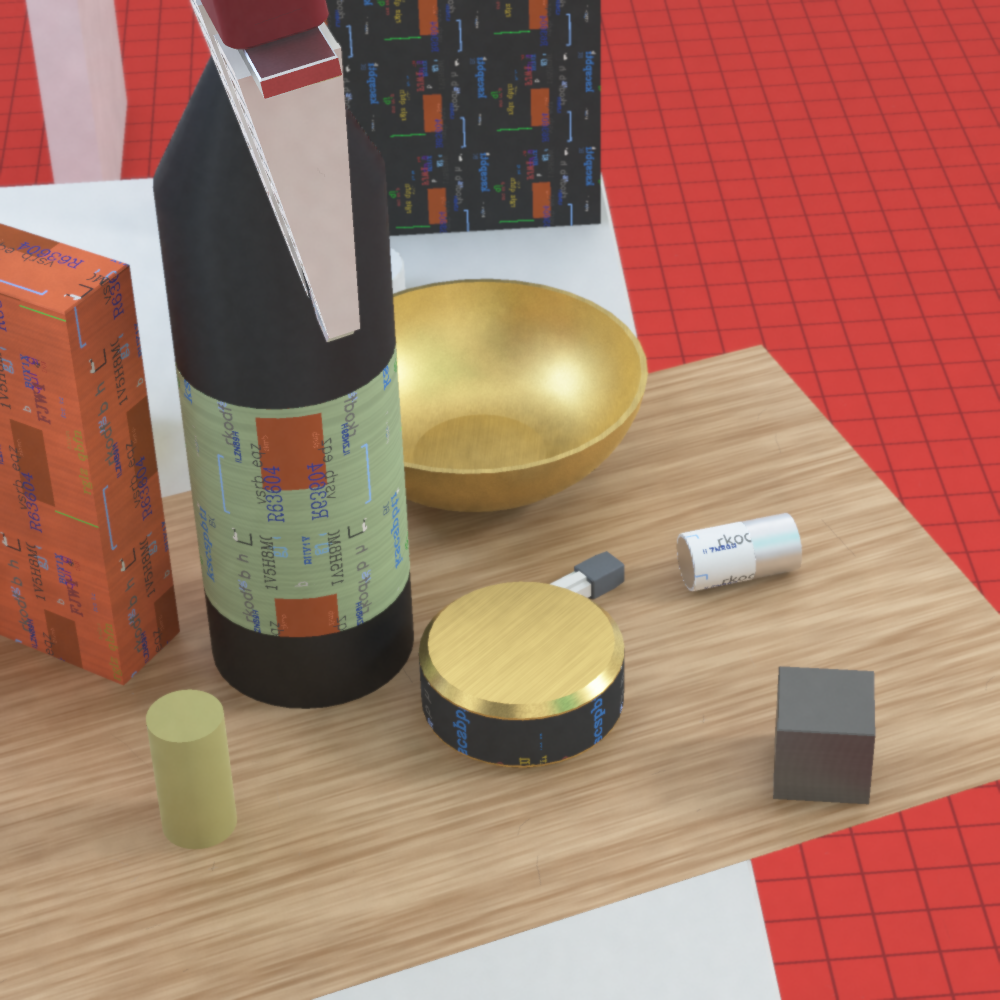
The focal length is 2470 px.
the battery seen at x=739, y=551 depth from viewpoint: 108 centimeters
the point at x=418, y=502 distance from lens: 112 centimeters
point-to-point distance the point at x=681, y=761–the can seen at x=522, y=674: 7 centimeters
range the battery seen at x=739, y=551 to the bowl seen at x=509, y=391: 18 centimeters
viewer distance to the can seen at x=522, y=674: 100 centimeters
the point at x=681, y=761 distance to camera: 101 centimeters
